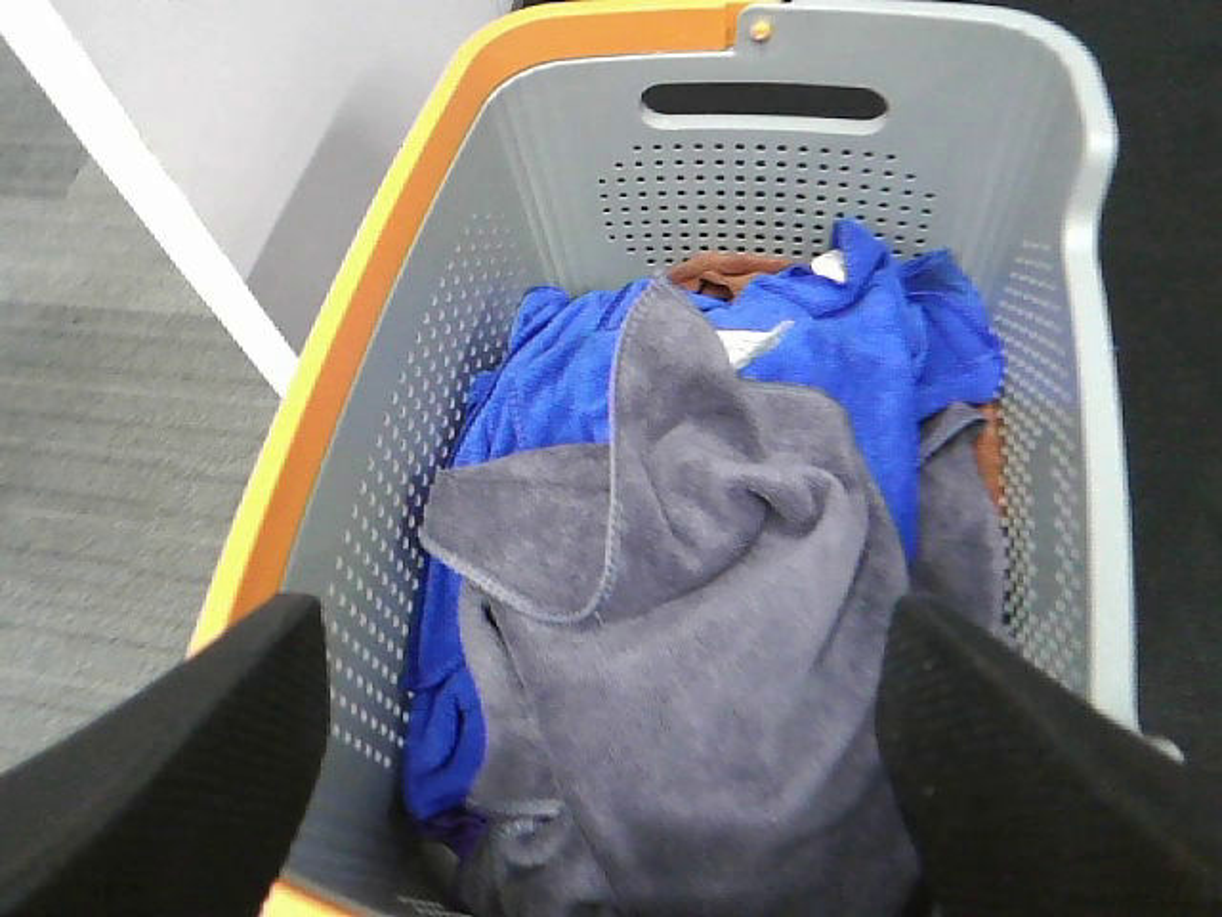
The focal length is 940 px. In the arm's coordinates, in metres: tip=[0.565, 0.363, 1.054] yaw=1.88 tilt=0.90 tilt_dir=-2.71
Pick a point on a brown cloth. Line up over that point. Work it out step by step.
Brown cloth: pixel (716, 274)
Going straight down, the gripper lands at: (693, 848)
Offset right in the image ~ 0.021 m
Offset up in the image ~ 0.293 m
Image right, in the arm's axes = (cos(yaw), sin(yaw)) = (cos(1.88), sin(1.88)) = (-0.304, 0.953)
Image up, in the arm's axes = (-sin(yaw), cos(yaw)) = (-0.953, -0.304)
Move = offset right * image right + offset up * image up = 0.021 * (-0.304, 0.953) + 0.293 * (-0.953, -0.304) = (-0.286, -0.069) m
Target = tip + move = (0.565, 0.363) + (-0.286, -0.069) = (0.279, 0.294) m
Distance to move = sqrt((-0.286)**2 + (-0.069)**2) = 0.294 m
Already lined up (within 0.02 m)? 0.294 >= 0.02, so no
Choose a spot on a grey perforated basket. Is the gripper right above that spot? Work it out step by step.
Grey perforated basket: pixel (764, 172)
Going straight down, the gripper lands at: (693, 848)
Offset right in the image ~ 0.047 m
Offset up in the image ~ 0.312 m
Image right, in the arm's axes = (cos(yaw), sin(yaw)) = (cos(1.88), sin(1.88)) = (-0.304, 0.953)
Image up, in the arm's axes = (-sin(yaw), cos(yaw)) = (-0.953, -0.304)
Move = offset right * image right + offset up * image up = 0.047 * (-0.304, 0.953) + 0.312 * (-0.953, -0.304) = (-0.312, -0.050) m
Target = tip + move = (0.565, 0.363) + (-0.312, -0.050) = (0.253, 0.313) m
Distance to move = sqrt((-0.312)**2 + (-0.050)**2) = 0.316 m
Lined up (within 0.02 m)? 0.316 >= 0.02, so no
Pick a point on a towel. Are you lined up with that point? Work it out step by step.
Towel: pixel (707, 633)
Going straight down, the gripper lands at: (693, 848)
Offset right in the image ~ 0.007 m
Offset up in the image ~ 0.069 m
Image right, in the arm's axes = (cos(yaw), sin(yaw)) = (cos(1.88), sin(1.88)) = (-0.304, 0.953)
Image up, in the arm's axes = (-sin(yaw), cos(yaw)) = (-0.953, -0.304)
Move = offset right * image right + offset up * image up = 0.007 * (-0.304, 0.953) + 0.069 * (-0.953, -0.304) = (-0.068, -0.014) m
Target = tip + move = (0.565, 0.363) + (-0.068, -0.014) = (0.497, 0.349) m
Distance to move = sqrt((-0.068)**2 + (-0.014)**2) = 0.069 m
Lined up (within 0.02 m)? 0.069 >= 0.02, so no
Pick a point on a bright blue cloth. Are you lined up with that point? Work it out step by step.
Bright blue cloth: pixel (841, 344)
Going straight down, the gripper lands at: (693, 848)
Offset right in the image ~ 0.078 m
Offset up in the image ~ 0.226 m
Image right, in the arm's axes = (cos(yaw), sin(yaw)) = (cos(1.88), sin(1.88)) = (-0.304, 0.953)
Image up, in the arm's axes = (-sin(yaw), cos(yaw)) = (-0.953, -0.304)
Move = offset right * image right + offset up * image up = 0.078 * (-0.304, 0.953) + 0.226 * (-0.953, -0.304) = (-0.239, 0.006) m
Target = tip + move = (0.565, 0.363) + (-0.239, 0.006) = (0.326, 0.369) m
Distance to move = sqrt((-0.239)**2 + 0.006**2) = 0.239 m
Lined up (within 0.02 m)? 0.239 >= 0.02, so no
